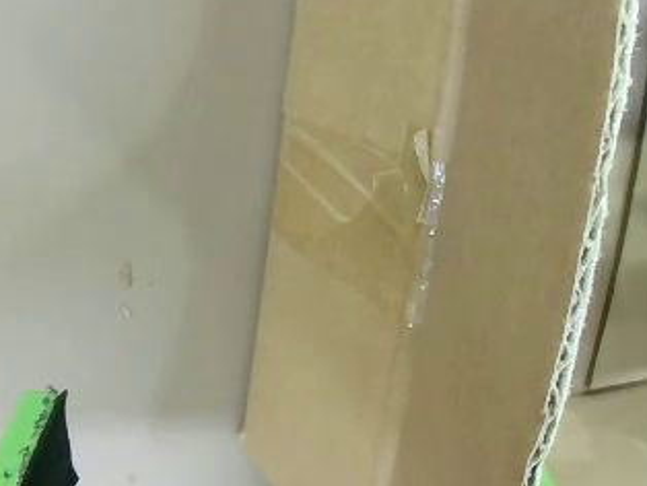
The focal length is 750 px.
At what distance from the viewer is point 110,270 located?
0.271 metres

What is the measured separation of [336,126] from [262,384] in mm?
113

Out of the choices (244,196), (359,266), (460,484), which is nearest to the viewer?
(460,484)

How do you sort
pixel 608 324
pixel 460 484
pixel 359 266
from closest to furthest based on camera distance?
pixel 460 484 → pixel 359 266 → pixel 608 324

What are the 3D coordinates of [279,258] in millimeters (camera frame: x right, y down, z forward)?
(-17, 6, 291)

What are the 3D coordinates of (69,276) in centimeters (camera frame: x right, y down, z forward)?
(-9.3, 1.3, 26.3)

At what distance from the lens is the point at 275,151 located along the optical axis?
291 mm

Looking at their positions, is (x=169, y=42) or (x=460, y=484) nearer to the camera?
(x=460, y=484)

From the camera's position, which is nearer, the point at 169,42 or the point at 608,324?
the point at 169,42

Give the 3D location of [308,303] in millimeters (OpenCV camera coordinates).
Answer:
(-5, 22, 267)

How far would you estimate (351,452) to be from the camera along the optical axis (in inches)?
9.39

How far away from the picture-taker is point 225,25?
268mm

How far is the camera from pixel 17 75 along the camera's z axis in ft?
0.774

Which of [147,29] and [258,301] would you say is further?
[258,301]

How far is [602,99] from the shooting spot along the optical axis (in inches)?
4.47

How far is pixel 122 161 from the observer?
262 millimetres

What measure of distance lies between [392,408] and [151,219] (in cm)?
11.6

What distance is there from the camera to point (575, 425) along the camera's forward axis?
380 mm

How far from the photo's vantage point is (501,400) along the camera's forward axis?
0.126m

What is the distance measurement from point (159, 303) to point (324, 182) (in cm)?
8.2

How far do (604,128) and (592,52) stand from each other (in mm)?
14

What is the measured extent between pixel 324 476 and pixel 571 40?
0.182m

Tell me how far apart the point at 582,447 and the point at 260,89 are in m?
0.236
